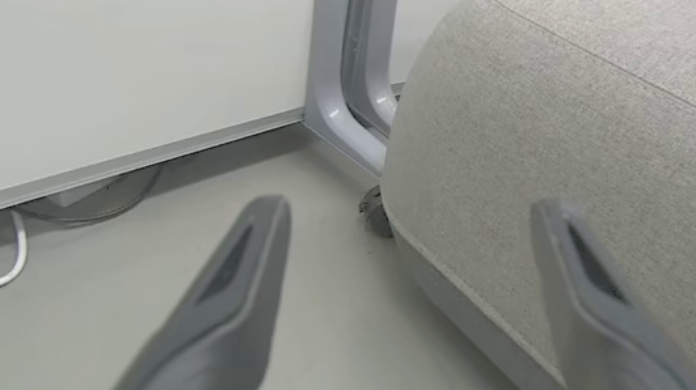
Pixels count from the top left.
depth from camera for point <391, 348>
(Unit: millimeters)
615 millimeters

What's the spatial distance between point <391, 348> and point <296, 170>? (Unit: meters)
0.288 meters

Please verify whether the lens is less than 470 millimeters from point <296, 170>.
no

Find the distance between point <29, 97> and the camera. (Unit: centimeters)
58.2 centimeters

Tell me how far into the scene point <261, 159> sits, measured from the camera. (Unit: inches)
32.7 inches

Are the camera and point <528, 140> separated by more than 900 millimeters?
no

